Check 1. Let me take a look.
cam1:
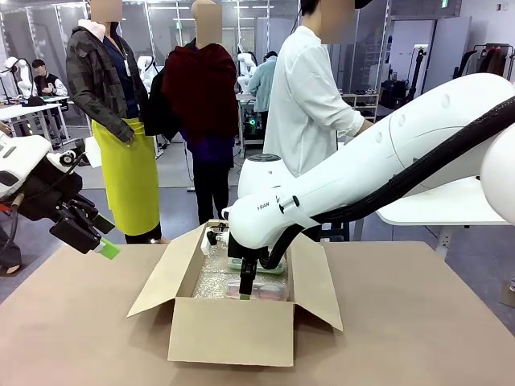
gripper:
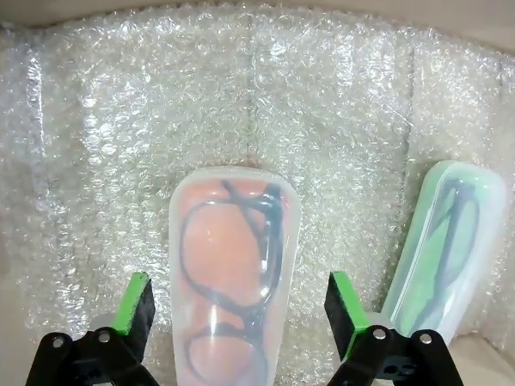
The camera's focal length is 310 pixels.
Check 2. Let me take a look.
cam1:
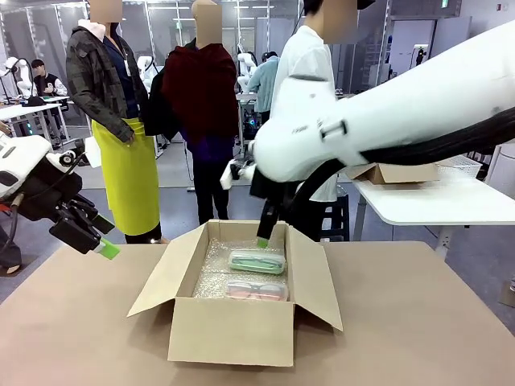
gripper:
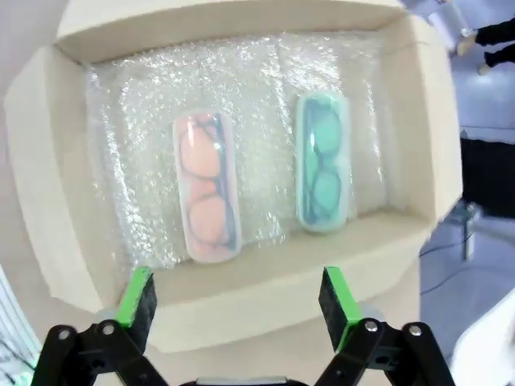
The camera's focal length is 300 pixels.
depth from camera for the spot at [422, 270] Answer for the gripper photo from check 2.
Roughly 149.5 cm.

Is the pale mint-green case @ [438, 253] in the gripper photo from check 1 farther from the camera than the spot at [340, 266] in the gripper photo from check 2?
No.

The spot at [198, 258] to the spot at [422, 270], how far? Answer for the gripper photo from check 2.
Roughly 160.2 cm.

